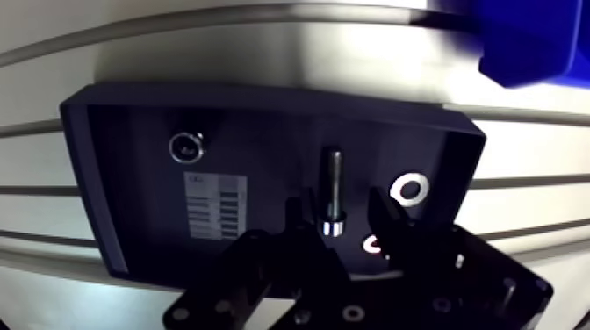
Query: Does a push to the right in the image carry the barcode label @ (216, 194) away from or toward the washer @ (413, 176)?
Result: toward
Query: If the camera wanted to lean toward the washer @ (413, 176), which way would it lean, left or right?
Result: right
